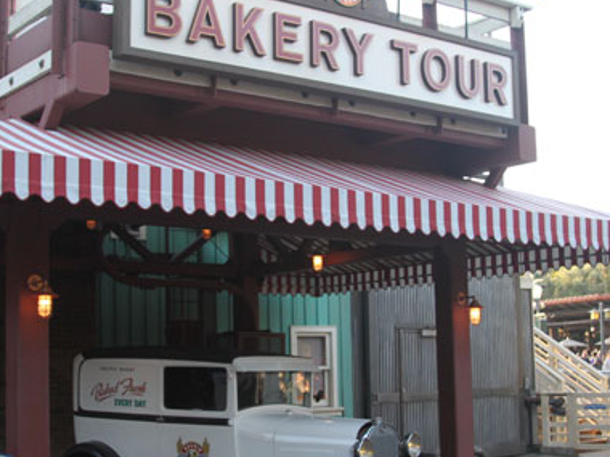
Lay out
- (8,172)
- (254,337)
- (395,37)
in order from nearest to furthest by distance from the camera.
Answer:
(8,172), (395,37), (254,337)

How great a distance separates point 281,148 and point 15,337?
128 inches

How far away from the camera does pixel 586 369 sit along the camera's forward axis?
22555 mm

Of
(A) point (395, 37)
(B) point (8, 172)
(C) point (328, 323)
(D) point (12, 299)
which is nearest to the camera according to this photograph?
(B) point (8, 172)

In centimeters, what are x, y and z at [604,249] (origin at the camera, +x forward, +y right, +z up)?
(1007, 295, -21)

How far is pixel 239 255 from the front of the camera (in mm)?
13058

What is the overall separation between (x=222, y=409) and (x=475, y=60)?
4358 millimetres

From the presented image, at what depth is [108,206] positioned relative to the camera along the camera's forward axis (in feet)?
28.4

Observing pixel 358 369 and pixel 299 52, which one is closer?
pixel 299 52

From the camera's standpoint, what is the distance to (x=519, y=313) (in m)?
18.5

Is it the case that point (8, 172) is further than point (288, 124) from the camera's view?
No

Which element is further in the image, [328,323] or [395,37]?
[328,323]

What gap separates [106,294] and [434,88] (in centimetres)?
533

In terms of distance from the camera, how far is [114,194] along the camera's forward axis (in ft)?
23.7

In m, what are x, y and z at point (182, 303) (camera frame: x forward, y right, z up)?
(13.69, -1.66, -1.02)

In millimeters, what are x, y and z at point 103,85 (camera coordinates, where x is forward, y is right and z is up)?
(7978, -1580, 1120)

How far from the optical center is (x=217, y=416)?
30.4 feet

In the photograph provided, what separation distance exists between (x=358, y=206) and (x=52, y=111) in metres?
2.59

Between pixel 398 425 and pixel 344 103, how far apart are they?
25.2 feet

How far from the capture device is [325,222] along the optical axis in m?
8.14

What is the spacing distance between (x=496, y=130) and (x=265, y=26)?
312 centimetres

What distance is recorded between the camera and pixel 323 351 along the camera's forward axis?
50.9 ft

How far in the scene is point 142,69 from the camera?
8367 millimetres
